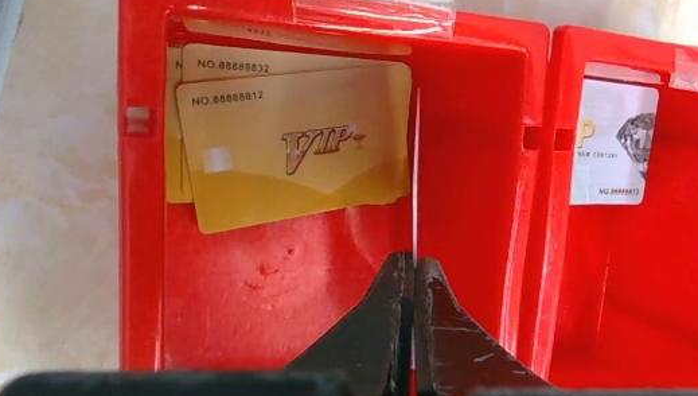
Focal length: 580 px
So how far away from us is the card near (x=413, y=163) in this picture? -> The depth of the card near (x=413, y=163) is 23.9 cm.
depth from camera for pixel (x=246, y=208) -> The estimated depth of pixel (x=246, y=208) from the camera is 22.0 cm.
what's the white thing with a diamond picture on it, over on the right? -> a card
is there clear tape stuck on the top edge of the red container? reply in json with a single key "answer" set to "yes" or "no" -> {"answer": "yes"}
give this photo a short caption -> gripper reaching into a red bin
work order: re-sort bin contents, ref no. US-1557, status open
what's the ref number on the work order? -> US-1557
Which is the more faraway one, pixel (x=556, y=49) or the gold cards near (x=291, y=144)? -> Measured from the camera, the farther of pixel (x=556, y=49) and the gold cards near (x=291, y=144) is the gold cards near (x=291, y=144).
